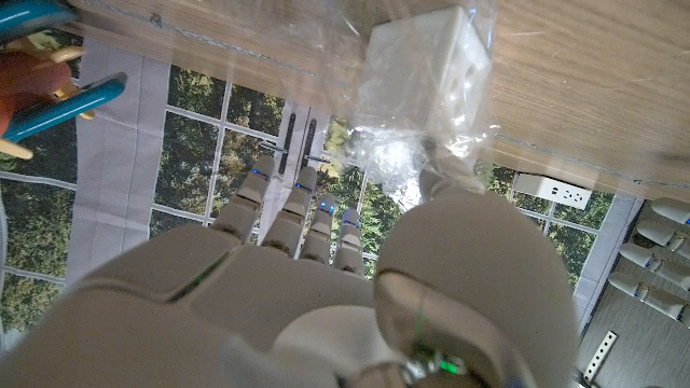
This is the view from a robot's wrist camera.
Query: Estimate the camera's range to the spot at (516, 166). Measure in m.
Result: 0.538 metres
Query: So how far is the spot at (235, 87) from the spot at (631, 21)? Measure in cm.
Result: 56.2 centimetres
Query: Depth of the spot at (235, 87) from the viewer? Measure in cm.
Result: 50.4 centimetres
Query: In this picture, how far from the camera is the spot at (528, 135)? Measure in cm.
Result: 27.4 centimetres
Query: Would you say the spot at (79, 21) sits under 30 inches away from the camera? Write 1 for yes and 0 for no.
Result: 1
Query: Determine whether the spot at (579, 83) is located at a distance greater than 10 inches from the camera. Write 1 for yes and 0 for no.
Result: 0
